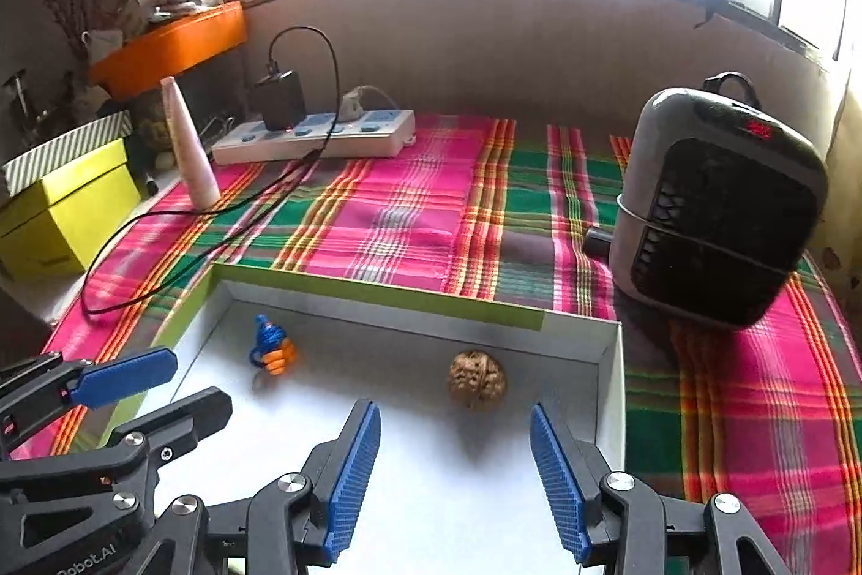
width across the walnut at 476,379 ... 2.6 centimetres
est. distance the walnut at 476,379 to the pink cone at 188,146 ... 33.4 centimetres
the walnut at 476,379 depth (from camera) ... 16.3 centimetres
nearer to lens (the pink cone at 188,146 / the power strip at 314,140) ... The pink cone
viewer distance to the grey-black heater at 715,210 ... 14.7 centimetres
